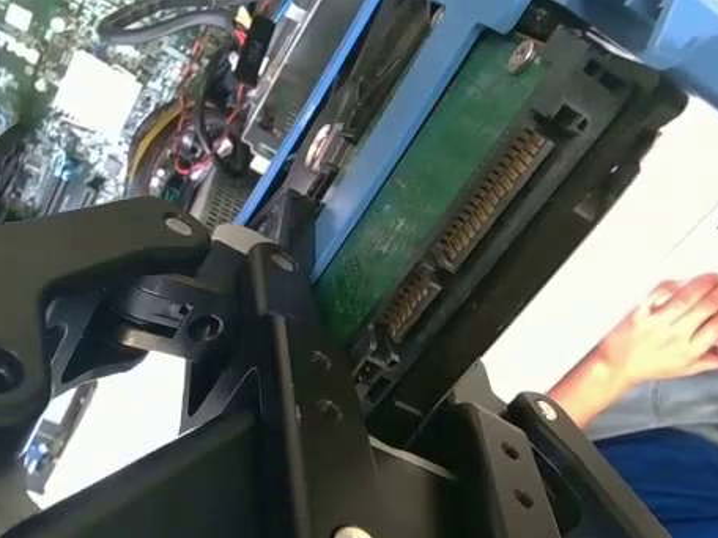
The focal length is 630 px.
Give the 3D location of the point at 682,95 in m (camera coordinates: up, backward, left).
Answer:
(0.024, -0.087, -0.044)

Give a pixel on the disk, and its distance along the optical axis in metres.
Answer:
(446, 198), 0.105 metres

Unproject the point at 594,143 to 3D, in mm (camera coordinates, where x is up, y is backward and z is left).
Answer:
(18, -92, -34)

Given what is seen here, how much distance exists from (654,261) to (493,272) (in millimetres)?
453

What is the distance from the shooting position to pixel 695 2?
3.05 inches

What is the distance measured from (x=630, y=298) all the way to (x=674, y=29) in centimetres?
48.1

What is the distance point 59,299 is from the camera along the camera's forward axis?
8.9cm

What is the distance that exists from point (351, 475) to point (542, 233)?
4.8 cm

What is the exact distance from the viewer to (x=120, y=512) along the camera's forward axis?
63 mm

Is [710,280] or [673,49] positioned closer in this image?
[673,49]

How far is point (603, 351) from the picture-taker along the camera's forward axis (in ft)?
2.307

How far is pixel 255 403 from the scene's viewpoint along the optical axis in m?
0.089

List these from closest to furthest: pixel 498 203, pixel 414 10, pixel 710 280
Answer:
pixel 498 203 → pixel 414 10 → pixel 710 280

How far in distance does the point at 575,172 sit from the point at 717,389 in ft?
3.013

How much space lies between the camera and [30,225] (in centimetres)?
8.9

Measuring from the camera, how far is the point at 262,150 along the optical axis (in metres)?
0.289

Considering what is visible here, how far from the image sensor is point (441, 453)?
10.9cm

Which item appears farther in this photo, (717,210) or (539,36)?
(717,210)
